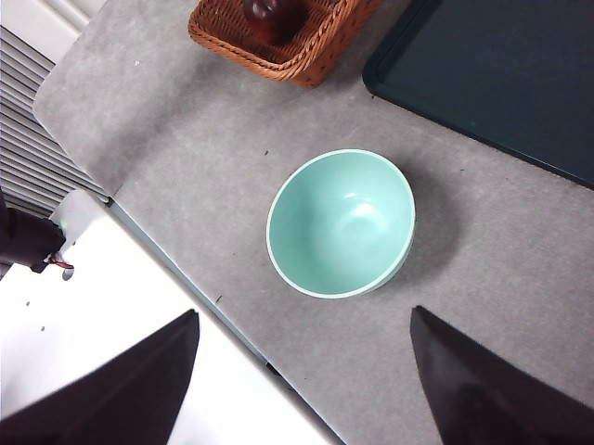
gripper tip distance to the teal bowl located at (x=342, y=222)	25.1 centimeters.
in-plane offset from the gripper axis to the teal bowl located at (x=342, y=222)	3.3 centimeters right, 6.3 centimeters down.
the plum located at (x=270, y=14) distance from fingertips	40.2 centimeters.
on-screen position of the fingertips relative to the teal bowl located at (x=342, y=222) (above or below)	Below.
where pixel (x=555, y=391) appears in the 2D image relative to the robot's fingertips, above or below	Below.
